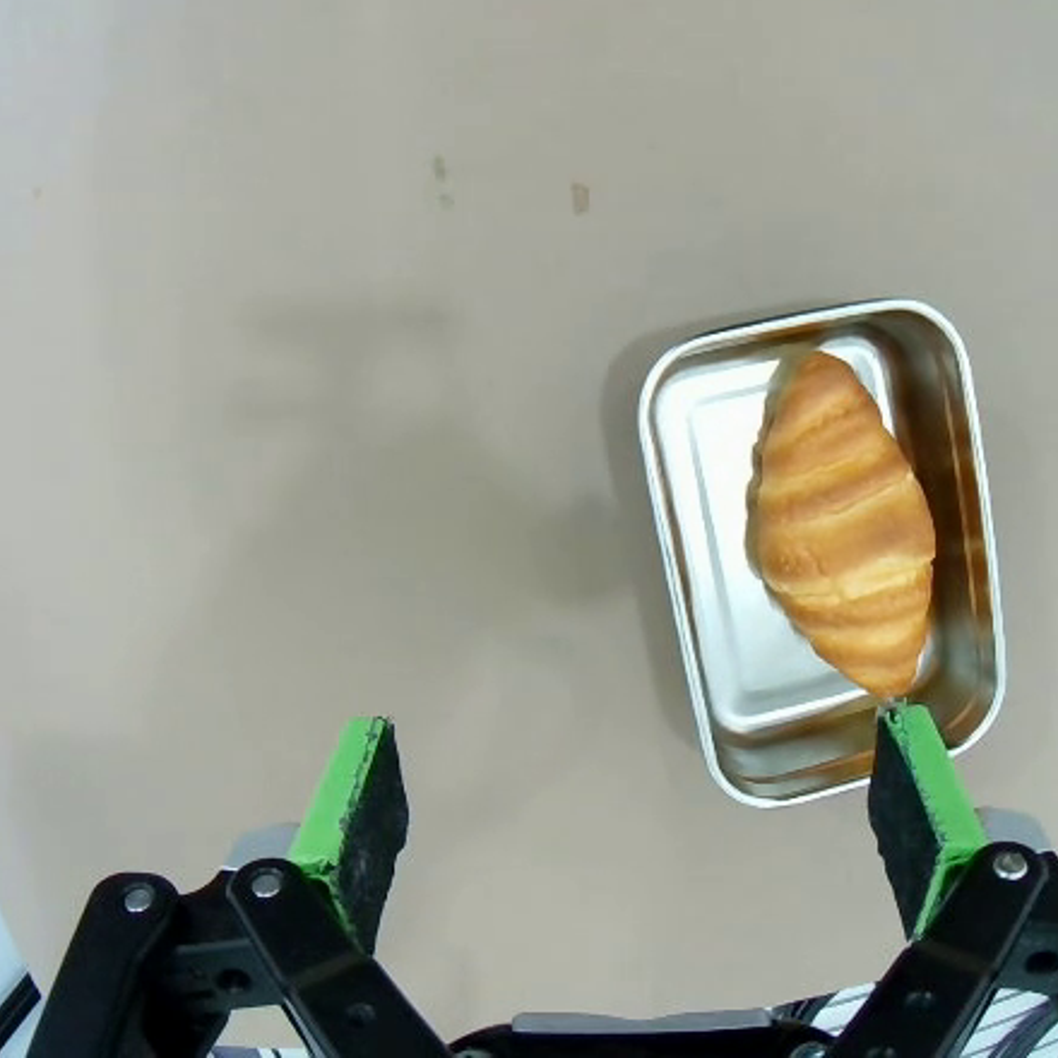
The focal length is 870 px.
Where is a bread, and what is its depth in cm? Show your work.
Position in the image: (840, 527)
Endpoints: (761, 571), (923, 491)
Apparent size = sqrt((923 - 761)^2 + (571 - 491)^2) = 181 px
True size ≈ 7.1 cm
Distance = focal length * true size / apparent size = 870 * 7.1 / 181 = 34.1 cm
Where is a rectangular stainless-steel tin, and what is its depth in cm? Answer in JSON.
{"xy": [787, 727], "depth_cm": 37.7}
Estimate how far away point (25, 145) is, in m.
0.317
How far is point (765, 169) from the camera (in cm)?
34.3
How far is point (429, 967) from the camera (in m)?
0.384
